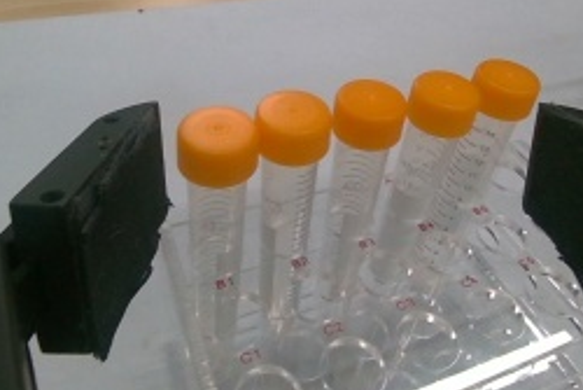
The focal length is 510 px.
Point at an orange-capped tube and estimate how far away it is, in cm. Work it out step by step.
Position in the image: (292, 110)
Edges: (293, 92), (293, 316)
Size in pixels = 316 - 92 = 224 px
Physical size ≈ 6.6 cm
Depth = focal length · physical size / size in pixels = 510 · 6.6 / 224 = 15.0 cm
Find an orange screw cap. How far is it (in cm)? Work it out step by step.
Position in the image: (215, 131)
Edges: (178, 148), (257, 148)
Size in pixels = 257 - 178 = 79 px
Physical size ≈ 1.9 cm
Depth = focal length · physical size / size in pixels = 510 · 1.9 / 79 = 12.3 cm
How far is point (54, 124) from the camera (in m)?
0.306
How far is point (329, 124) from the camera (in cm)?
13.7
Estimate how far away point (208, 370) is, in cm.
13.0
